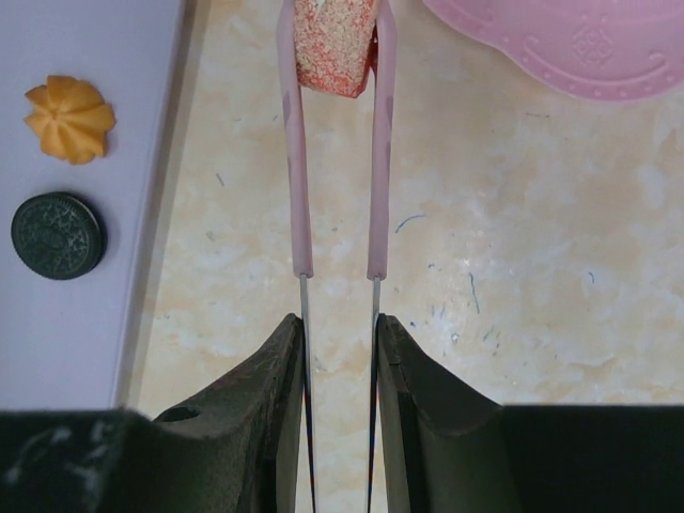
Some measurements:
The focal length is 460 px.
Query: Along the camera's axes, how far is it from the black round seen at x=57, y=230 to the lilac tray seen at x=35, y=330 in each of left/right, up/down and forward/back? Answer in millimeters.
Result: Left 28 millimetres, then down 56 millimetres, then forward 24 millimetres.
Query: Estimate the width of the black round seen at x=57, y=230: is it below 20 millimetres? Reply YES or NO.
Result: NO.
